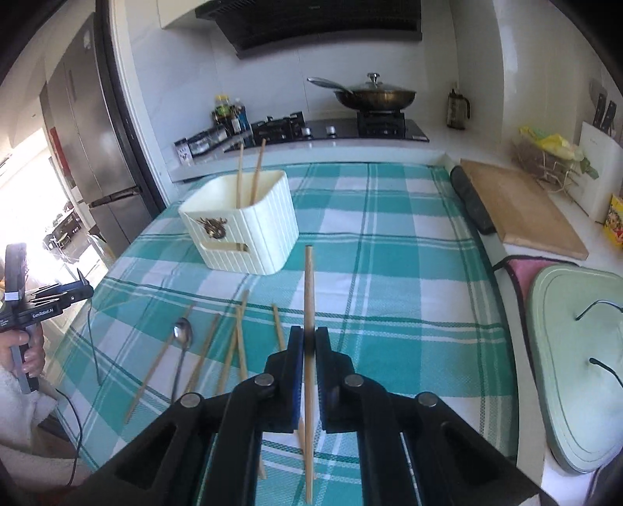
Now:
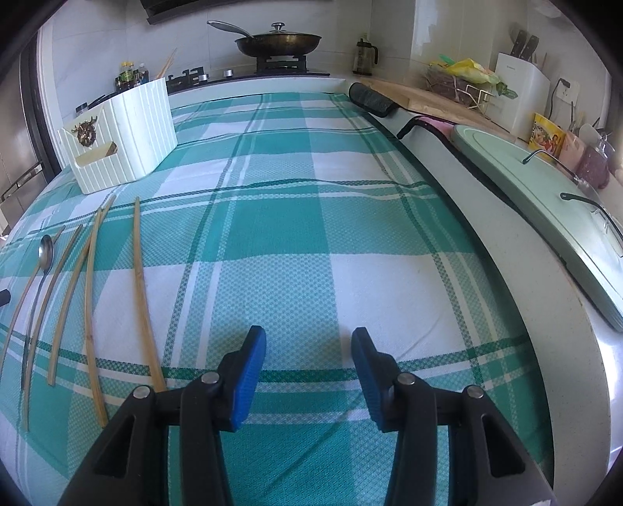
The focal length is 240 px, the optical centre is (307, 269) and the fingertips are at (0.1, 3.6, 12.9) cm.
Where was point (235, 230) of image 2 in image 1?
[361, 367]
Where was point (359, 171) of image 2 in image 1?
[454, 308]
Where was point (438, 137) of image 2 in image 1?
[516, 295]
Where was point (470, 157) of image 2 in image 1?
[528, 327]
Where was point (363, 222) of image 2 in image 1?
[446, 369]
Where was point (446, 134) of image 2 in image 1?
[523, 291]
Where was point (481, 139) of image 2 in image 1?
[550, 296]
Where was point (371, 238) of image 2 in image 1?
[448, 384]
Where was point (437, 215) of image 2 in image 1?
[497, 362]
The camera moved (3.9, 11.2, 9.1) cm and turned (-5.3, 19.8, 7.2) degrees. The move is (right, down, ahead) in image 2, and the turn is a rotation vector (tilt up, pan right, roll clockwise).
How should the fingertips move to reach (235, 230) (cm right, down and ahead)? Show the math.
In image 1: (361, 367)
Lens distortion: too large to triangulate
Estimated depth ≈ 17.7 cm
Right of the camera ≈ -5.5 cm
Down from the camera ≈ -2.9 cm
From the fingertips = (right, down, depth) − fingertips = (-5.5, -2.9, 17.7) − (0.1, 3.6, 12.9) = (-5.6, -6.5, 4.8) cm
If I closed now, would that point be between the fingertips? no
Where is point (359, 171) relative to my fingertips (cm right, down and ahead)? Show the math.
In image 1: (454, 308)
Lens distortion: too large to triangulate
Estimated depth ≈ 23.9 cm
Right of the camera ≈ 5.6 cm
Down from the camera ≈ -10.6 cm
From the fingertips = (right, down, depth) − fingertips = (5.6, -10.6, 23.9) − (0.1, 3.6, 12.9) = (5.5, -14.2, 11.0) cm
If I closed now, would that point be between the fingertips? no
